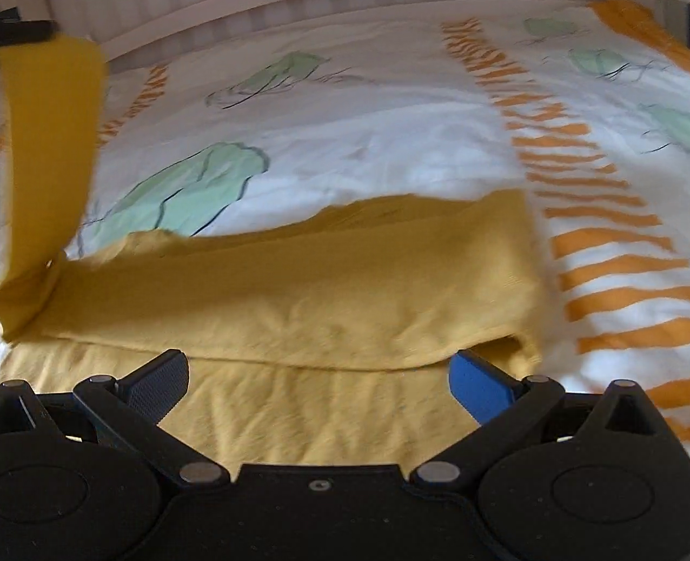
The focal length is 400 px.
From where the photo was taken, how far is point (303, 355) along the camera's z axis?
0.210m

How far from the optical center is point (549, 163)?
1.047 feet

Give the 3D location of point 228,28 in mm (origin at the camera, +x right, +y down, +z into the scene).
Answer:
(-332, -730, 974)

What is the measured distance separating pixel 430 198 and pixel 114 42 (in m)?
1.255

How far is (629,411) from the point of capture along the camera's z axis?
0.074 metres

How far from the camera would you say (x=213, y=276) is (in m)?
0.283

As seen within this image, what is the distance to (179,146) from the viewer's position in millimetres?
574

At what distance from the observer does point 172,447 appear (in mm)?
62

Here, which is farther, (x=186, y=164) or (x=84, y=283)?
(x=186, y=164)

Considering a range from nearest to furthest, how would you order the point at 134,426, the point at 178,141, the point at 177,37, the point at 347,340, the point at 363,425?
1. the point at 134,426
2. the point at 363,425
3. the point at 347,340
4. the point at 178,141
5. the point at 177,37

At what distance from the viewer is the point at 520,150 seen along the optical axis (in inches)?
13.34

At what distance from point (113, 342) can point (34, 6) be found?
4.761 ft

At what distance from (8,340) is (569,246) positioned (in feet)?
1.512

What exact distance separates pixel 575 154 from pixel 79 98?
0.403 m

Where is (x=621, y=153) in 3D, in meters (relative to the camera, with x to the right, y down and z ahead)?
(0.268, -0.117, 0.308)

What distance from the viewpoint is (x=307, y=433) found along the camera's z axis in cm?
17.6

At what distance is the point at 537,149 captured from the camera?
1.116 ft

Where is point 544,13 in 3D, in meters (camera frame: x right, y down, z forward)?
(0.505, -0.646, 0.745)

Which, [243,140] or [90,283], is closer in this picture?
[90,283]

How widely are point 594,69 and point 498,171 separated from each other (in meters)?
0.396

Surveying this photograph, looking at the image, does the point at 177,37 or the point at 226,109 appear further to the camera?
the point at 177,37

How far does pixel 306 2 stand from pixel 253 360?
3.473 ft

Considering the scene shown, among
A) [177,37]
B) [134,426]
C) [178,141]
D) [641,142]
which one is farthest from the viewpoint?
[177,37]
